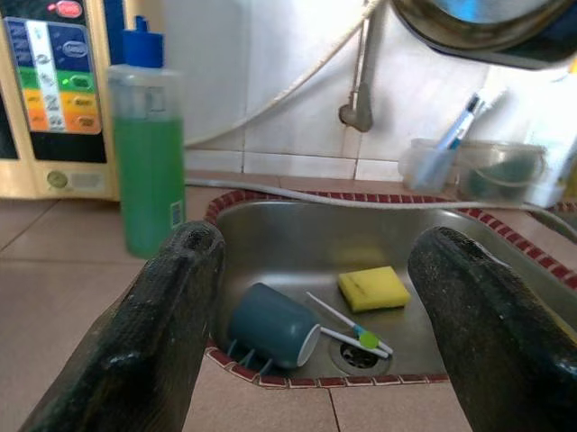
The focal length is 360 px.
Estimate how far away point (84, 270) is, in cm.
32.5
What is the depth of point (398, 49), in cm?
54.5
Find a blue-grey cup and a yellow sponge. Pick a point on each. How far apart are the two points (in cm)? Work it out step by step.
Blue-grey cup: pixel (272, 326), depth ≈ 43.1 cm
Yellow sponge: pixel (372, 287), depth ≈ 56.2 cm
Offset in the image plane ≈ 15.0 cm
Depth offset = 56.2 - 43.1 = 13.1 cm
Straight-line distance = sqrt(offset in the image plane^2 + depth offset^2) = sqrt(15.0^2 + 13.1^2) = 19.9 cm
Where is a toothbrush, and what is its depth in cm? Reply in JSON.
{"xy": [369, 339], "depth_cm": 49.6}
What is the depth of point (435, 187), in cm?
58.6
